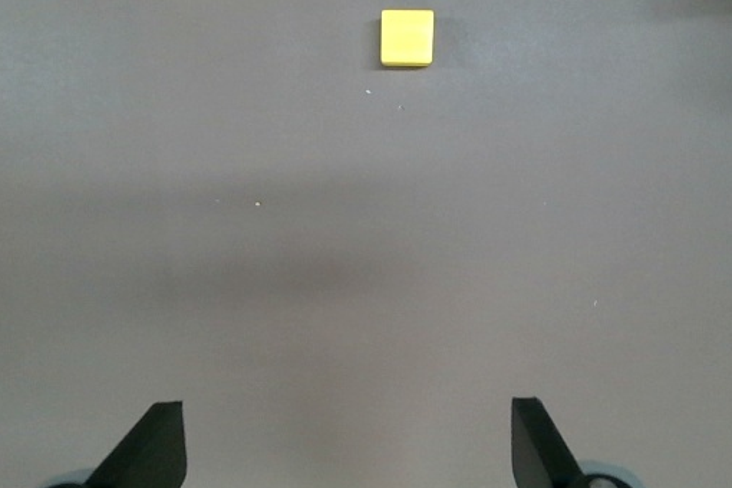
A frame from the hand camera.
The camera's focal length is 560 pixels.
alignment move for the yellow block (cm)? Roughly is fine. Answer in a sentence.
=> Jog 3 cm to the right and 19 cm up.
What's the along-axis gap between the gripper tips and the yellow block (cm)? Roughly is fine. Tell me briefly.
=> Approximately 39 cm.
